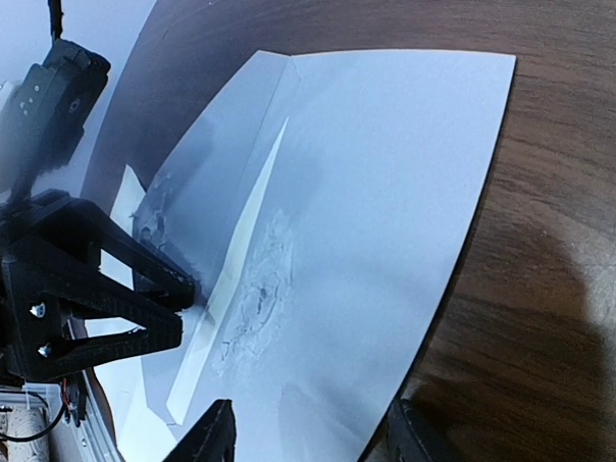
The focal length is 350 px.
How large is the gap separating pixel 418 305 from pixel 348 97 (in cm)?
8.2

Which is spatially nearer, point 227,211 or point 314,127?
point 314,127

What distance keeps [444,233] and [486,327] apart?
30 mm

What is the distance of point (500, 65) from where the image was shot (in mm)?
89

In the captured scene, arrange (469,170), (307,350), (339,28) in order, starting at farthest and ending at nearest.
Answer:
(339,28), (307,350), (469,170)

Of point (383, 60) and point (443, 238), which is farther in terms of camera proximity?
point (383, 60)

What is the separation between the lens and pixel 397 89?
11.4cm

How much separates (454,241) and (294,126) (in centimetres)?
8.5

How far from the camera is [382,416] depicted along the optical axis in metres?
0.09

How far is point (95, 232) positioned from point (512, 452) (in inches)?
7.40

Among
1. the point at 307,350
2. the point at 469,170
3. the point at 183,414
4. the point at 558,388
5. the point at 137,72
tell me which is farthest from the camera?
the point at 137,72

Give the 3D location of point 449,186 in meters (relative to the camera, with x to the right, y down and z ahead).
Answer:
(0.042, -0.013, 0.096)

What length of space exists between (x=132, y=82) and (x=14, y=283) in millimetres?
376

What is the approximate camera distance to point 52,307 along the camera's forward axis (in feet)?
0.37

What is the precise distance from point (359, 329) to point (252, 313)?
5.2cm

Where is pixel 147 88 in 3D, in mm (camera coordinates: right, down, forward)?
(-169, -151, 317)

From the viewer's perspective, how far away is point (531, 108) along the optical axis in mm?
81

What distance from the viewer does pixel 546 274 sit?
7.4 cm

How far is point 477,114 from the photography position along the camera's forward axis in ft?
0.30

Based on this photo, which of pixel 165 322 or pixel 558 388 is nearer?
pixel 558 388

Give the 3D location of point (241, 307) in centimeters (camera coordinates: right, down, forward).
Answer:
(-2.9, 3.3, 14.5)

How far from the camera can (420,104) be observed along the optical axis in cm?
10.7

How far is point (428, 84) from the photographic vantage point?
10.6 cm
